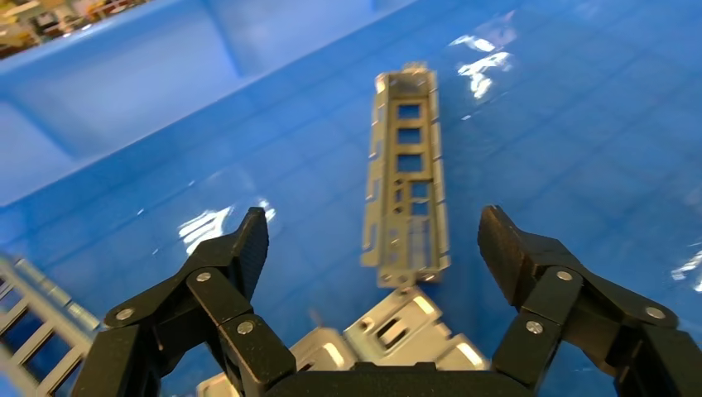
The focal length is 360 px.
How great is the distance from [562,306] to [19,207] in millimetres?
358

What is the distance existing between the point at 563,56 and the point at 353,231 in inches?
8.92

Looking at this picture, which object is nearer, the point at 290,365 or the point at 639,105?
the point at 290,365

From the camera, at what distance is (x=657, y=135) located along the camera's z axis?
9.10 inches

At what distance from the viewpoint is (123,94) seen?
0.27 metres

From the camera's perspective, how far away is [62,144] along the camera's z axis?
26.5 cm

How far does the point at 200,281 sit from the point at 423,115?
7.64 inches

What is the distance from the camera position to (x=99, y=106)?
0.26 metres

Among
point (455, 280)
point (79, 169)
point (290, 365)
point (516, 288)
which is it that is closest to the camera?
point (290, 365)

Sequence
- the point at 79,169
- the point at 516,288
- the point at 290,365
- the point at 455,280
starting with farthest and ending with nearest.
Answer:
the point at 79,169, the point at 455,280, the point at 516,288, the point at 290,365

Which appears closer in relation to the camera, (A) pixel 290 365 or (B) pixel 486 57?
(A) pixel 290 365

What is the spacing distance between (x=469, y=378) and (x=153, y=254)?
0.22 metres

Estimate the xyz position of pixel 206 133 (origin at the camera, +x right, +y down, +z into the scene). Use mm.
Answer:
(-118, -56, 292)

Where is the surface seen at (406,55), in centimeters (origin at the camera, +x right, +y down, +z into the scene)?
(4.9, -13.0, 31.8)

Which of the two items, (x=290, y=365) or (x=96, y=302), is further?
(x=96, y=302)

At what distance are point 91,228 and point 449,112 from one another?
27.3cm

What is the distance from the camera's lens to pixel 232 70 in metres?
0.30

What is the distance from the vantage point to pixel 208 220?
24.4 centimetres

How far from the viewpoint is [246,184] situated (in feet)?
0.85

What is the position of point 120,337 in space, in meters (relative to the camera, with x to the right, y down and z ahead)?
(-0.056, 0.033, 0.087)

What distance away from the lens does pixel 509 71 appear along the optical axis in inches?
11.28

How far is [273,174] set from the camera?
0.856 feet

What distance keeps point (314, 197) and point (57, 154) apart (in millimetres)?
201
